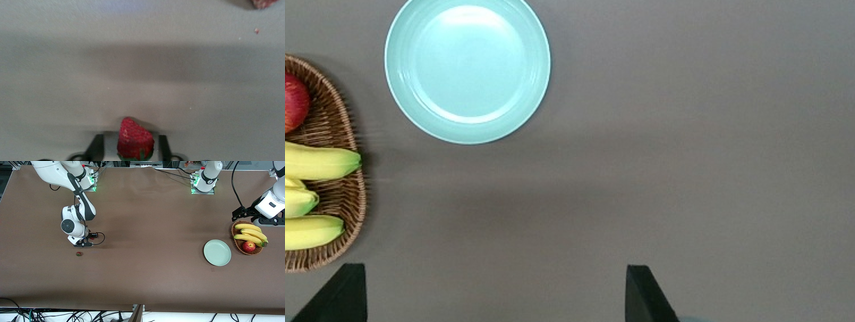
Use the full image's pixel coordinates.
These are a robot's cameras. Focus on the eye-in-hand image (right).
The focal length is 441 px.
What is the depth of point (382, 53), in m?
0.545
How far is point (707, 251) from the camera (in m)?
0.580
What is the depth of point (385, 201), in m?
0.571
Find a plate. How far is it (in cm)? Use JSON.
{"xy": [468, 60], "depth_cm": 54.1}
